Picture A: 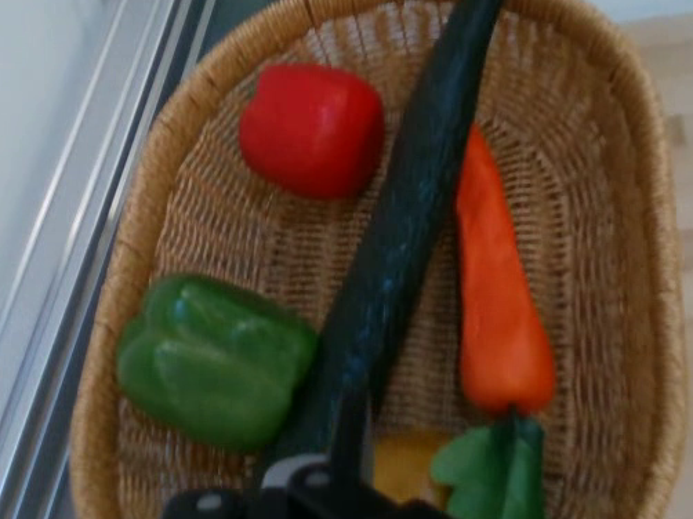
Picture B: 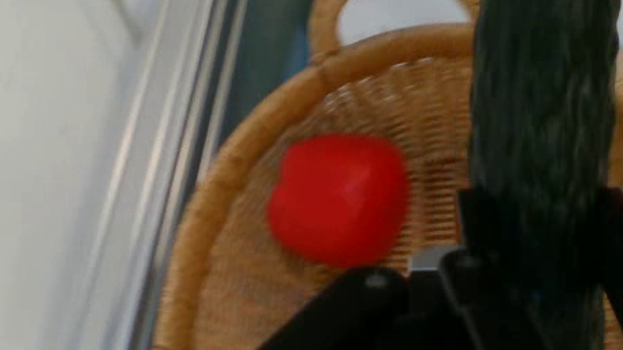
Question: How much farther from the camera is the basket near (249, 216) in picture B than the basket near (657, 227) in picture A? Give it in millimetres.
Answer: 124

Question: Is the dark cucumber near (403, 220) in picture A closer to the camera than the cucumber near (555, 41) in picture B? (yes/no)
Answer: No.

